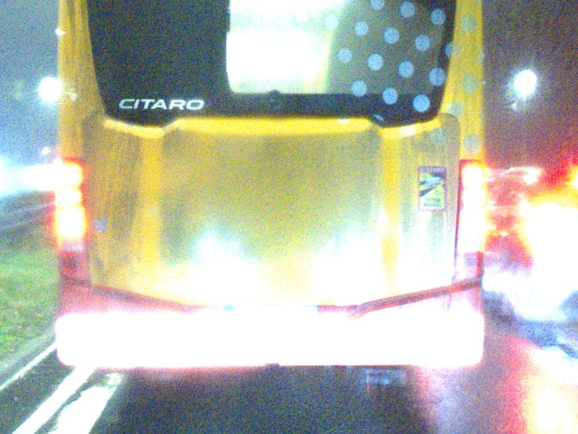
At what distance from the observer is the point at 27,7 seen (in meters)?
5.30

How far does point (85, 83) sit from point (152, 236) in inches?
35.7

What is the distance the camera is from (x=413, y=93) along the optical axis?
5375mm

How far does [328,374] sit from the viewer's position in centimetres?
534

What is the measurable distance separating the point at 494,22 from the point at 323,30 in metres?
1.02

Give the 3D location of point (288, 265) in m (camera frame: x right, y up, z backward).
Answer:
(0.00, -0.26, -5.35)

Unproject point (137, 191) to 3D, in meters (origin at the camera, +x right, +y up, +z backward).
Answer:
(-0.85, 0.14, -5.35)

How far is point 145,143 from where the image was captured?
532 cm

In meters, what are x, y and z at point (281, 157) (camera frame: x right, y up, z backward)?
(-0.04, 0.32, -5.34)

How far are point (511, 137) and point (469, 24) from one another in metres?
0.65

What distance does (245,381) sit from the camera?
17.6 ft

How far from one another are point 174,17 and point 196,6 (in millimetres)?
136

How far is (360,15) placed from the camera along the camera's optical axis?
5317mm

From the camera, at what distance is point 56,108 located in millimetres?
5255

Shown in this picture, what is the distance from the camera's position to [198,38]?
17.5 feet

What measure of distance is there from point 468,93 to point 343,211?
3.17 ft

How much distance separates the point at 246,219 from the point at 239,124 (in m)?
0.51

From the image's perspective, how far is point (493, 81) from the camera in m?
5.40
